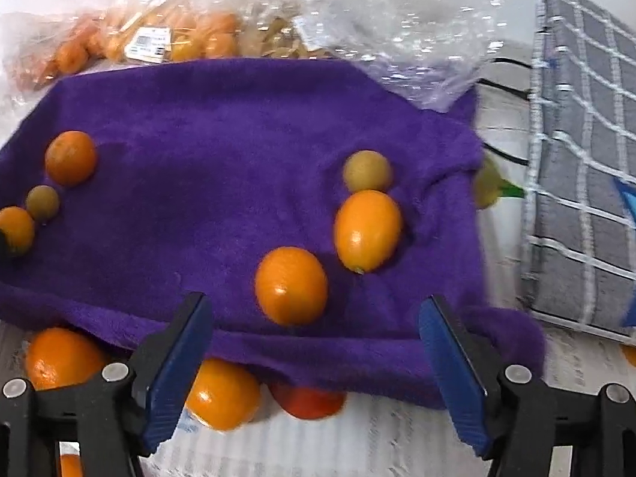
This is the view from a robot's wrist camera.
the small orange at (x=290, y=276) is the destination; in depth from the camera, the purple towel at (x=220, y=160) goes closer
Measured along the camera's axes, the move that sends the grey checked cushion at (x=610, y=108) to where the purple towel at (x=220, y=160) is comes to 0.296 meters to the left, 0.046 meters down and 0.022 meters forward.
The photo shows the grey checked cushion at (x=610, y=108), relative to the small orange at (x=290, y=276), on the right.
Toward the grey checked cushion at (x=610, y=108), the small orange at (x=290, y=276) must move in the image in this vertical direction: up.
